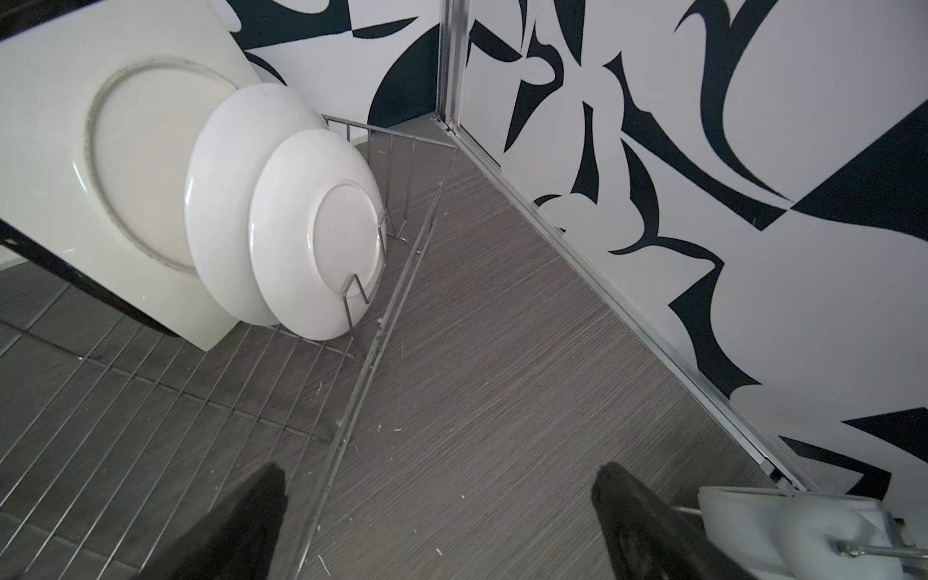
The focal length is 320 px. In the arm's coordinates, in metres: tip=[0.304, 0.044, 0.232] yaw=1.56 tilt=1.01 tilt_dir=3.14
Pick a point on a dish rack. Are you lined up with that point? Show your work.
Dish rack: at (104, 498)
Going straight down, the gripper lands at: (440, 494)
Gap right in the image ≈ -0.286 m
Gap up in the image ≈ -0.003 m
Image right, in the arm's axes = (cos(yaw), sin(yaw)) = (cos(1.56), sin(1.56)) = (0.011, 1.000)
Image up, in the arm's axes = (-sin(yaw), cos(yaw)) = (-1.000, 0.011)
Move = gap right × image right + gap up × image up = -0.286 × (0.011, 1.000) + (-0.003) × (-1.000, 0.011) = (0.000, -0.286) m
New position = tip + move = (0.304, 0.044) + (0.000, -0.286) = (0.304, -0.242) m
Length of the move = √(0.000² + (-0.286)²) = 0.286 m
Lined up (within 0.02 m)? 0.286 ≥ 0.02, so no
